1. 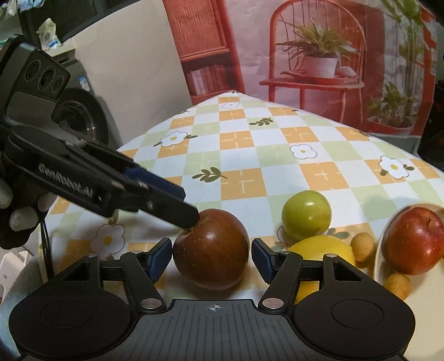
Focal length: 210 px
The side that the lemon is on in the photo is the right.
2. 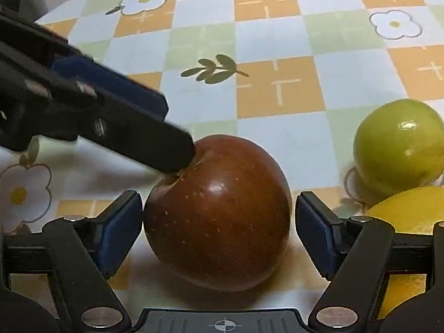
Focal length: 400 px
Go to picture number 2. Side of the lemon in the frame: right.
